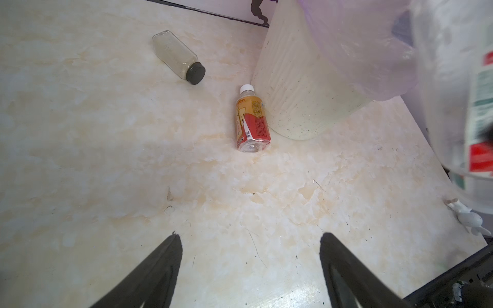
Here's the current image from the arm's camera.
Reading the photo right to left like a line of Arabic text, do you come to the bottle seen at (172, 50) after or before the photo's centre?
after
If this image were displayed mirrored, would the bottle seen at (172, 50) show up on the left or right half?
right
